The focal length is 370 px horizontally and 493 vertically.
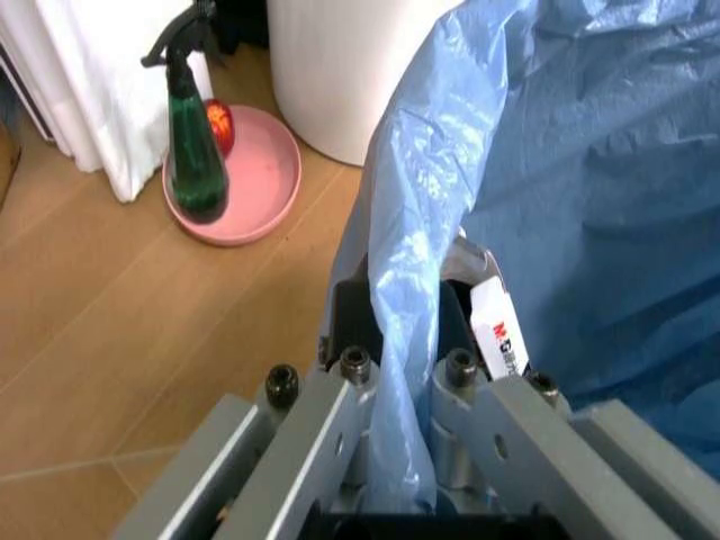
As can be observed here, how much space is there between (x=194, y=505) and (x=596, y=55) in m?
0.188

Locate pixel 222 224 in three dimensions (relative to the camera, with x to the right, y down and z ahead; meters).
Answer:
(-0.200, -0.052, 0.540)

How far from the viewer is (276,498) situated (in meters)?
0.063

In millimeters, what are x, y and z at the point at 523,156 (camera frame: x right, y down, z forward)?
(85, -43, 182)

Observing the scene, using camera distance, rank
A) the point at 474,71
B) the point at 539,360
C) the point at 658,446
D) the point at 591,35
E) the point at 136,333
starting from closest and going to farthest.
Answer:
the point at 658,446
the point at 474,71
the point at 591,35
the point at 539,360
the point at 136,333

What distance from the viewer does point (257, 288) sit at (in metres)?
0.518

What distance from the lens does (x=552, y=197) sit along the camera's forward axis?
0.643 feet

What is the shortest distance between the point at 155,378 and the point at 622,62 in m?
0.501

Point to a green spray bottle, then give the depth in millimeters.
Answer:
(194,136), 461 millimeters

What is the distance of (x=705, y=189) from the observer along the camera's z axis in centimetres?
17.1

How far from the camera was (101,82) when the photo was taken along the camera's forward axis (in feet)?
1.429

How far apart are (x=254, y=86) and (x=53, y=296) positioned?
40.6 centimetres

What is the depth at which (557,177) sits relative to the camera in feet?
0.620

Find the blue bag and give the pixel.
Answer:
[416, 293]

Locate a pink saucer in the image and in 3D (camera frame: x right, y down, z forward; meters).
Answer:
(264, 187), at (-0.145, -0.100, 0.574)

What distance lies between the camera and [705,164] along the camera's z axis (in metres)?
0.166

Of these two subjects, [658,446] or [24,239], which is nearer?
[658,446]

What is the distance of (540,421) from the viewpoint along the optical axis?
6.9 cm

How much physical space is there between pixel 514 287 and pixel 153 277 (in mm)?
469

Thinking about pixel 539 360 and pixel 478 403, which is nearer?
pixel 478 403
